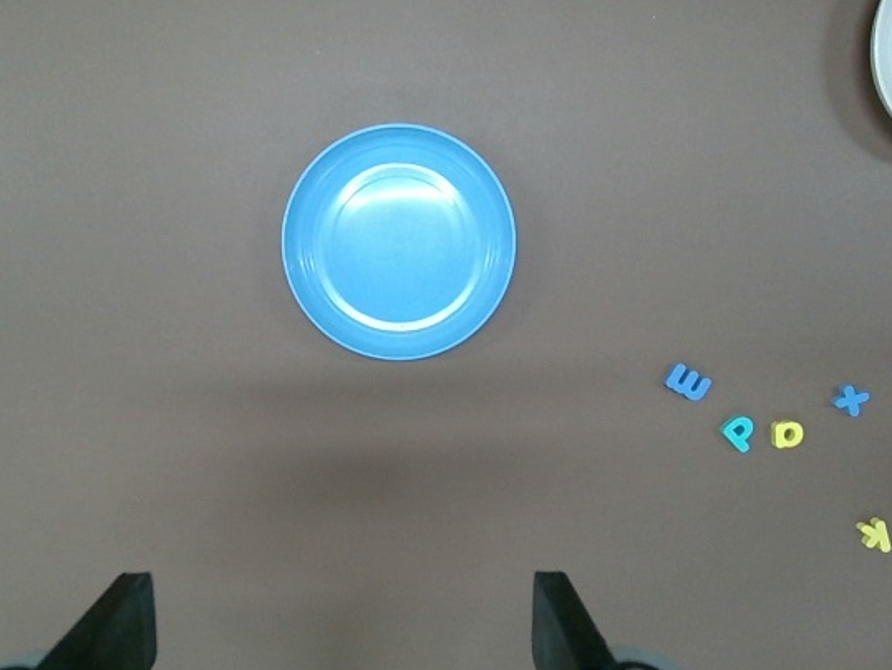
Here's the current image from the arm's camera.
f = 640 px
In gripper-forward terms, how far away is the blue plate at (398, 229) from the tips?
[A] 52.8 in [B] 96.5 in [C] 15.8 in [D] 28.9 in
C
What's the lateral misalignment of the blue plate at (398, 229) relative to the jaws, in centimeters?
right by 2.0 cm
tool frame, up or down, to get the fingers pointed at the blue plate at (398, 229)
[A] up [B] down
A
